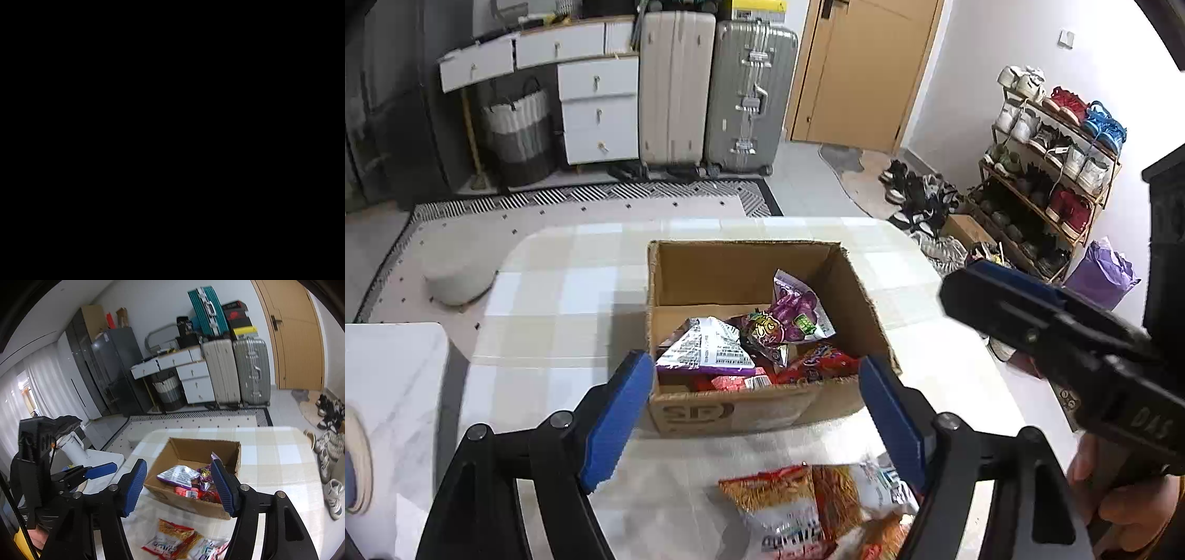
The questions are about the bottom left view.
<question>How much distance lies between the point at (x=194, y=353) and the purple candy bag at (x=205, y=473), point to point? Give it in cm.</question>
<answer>148.8 cm.</answer>
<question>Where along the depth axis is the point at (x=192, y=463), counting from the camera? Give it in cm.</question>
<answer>42.0 cm.</answer>
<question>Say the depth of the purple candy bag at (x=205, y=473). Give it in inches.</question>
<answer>14.1 in.</answer>
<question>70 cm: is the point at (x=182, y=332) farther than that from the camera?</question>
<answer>Yes.</answer>
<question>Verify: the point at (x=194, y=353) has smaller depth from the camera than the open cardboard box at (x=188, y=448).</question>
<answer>No.</answer>
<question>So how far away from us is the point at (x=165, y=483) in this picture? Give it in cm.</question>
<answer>35.5 cm.</answer>
